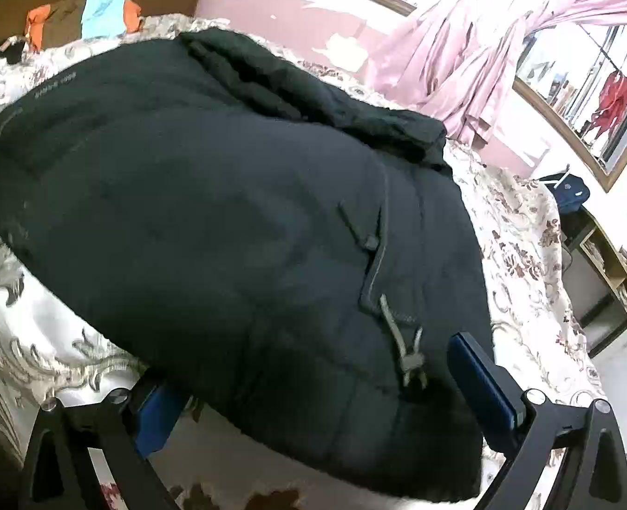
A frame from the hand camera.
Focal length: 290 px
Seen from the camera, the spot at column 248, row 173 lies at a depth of 0.14 m.
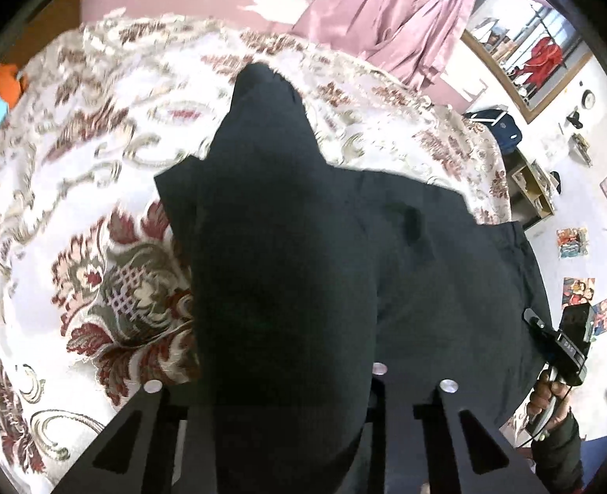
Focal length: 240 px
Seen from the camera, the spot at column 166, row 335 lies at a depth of 0.13 m.
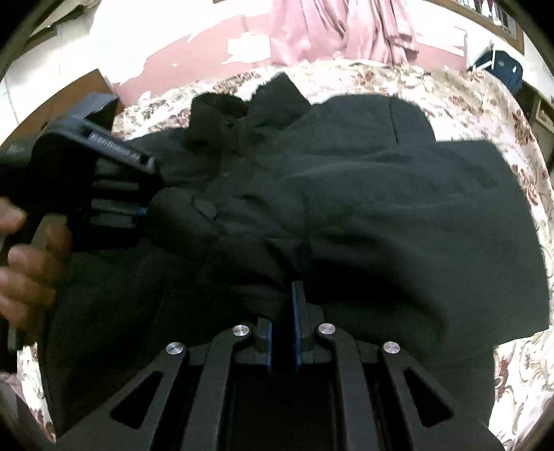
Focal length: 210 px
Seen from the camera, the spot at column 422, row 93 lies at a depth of 0.43 m.
